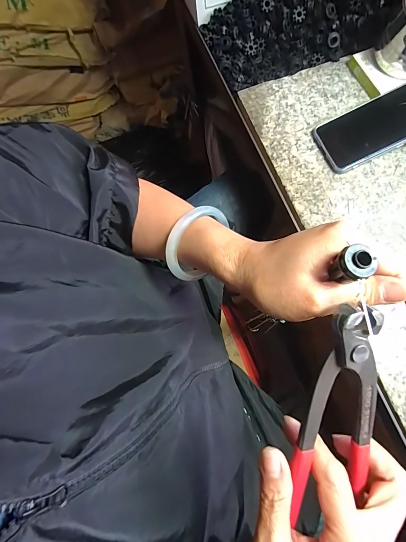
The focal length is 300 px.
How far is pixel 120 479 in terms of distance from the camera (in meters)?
0.22

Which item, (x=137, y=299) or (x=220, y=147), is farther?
(x=220, y=147)

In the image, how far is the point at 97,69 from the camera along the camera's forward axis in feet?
3.41

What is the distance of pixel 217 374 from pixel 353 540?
0.26m

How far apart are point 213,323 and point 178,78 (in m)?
1.10

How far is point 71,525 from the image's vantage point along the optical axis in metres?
0.19

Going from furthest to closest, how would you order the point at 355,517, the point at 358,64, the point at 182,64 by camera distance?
the point at 182,64 → the point at 358,64 → the point at 355,517

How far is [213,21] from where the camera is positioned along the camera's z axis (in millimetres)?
433

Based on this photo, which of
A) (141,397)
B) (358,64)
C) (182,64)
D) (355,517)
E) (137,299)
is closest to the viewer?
(355,517)

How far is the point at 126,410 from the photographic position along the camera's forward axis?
0.759 ft

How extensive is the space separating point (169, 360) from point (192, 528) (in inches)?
5.04

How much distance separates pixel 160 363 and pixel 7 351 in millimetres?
119

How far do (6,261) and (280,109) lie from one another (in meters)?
0.38

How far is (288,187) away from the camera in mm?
371

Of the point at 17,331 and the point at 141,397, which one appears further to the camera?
the point at 141,397

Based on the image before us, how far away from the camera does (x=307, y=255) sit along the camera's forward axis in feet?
0.57

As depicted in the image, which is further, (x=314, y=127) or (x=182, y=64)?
(x=182, y=64)

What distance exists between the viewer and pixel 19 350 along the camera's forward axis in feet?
0.62

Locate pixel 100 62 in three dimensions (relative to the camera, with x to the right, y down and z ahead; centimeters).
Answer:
(-32.8, -68.8, 96.8)

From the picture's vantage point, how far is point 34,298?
202 millimetres

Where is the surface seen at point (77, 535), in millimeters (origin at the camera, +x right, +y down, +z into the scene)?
(-67, 145, 196)

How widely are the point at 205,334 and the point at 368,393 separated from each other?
247 mm

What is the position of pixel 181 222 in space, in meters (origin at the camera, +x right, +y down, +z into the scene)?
(-0.015, -0.042, 0.252)
